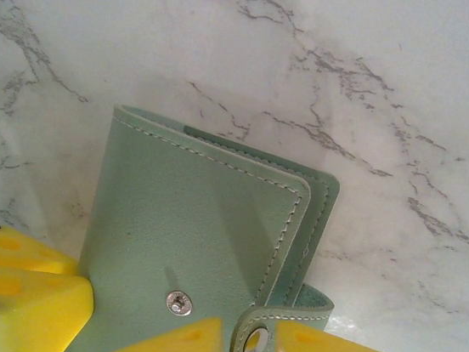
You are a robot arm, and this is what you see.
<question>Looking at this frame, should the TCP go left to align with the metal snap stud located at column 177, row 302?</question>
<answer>Yes.</answer>
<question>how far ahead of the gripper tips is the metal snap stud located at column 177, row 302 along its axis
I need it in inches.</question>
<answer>0.5 inches.</answer>
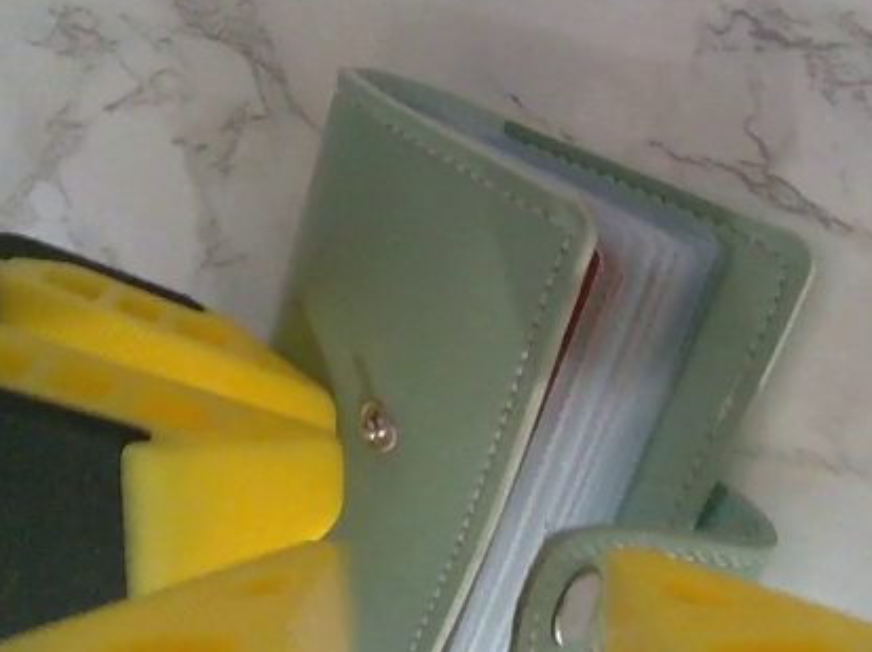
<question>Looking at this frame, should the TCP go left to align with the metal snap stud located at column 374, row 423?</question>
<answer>Yes.</answer>
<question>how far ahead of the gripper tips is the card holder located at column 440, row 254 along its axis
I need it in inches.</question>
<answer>1.8 inches.</answer>
